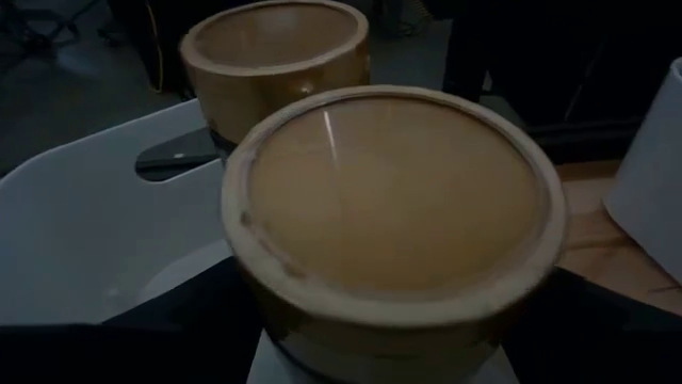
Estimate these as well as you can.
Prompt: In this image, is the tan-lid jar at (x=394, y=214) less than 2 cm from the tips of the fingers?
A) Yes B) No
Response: B)

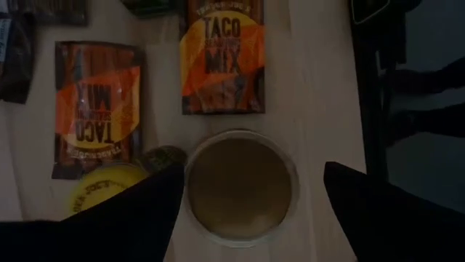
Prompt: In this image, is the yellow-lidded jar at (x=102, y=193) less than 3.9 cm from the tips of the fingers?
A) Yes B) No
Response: B)

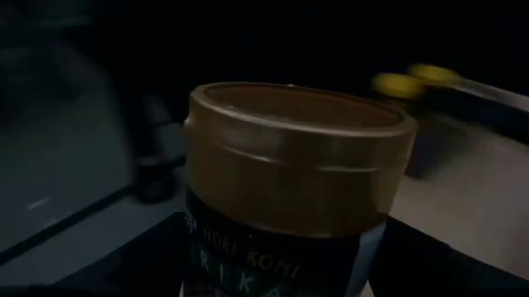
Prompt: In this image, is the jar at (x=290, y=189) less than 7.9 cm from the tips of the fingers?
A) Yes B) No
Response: A)

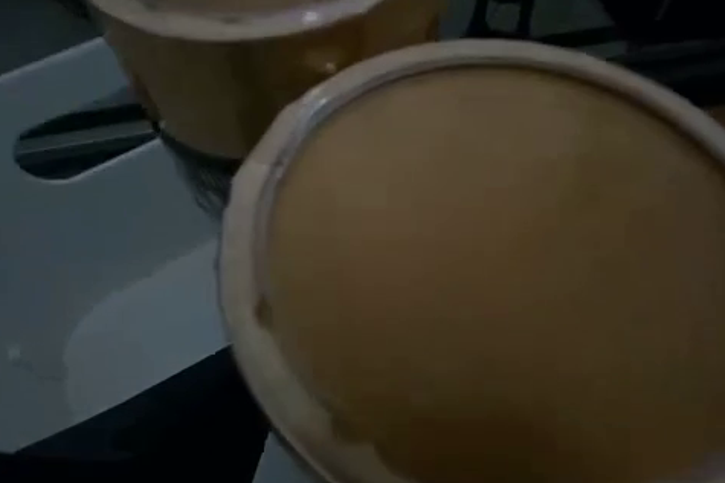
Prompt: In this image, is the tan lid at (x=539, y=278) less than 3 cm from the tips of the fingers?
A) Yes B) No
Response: B)

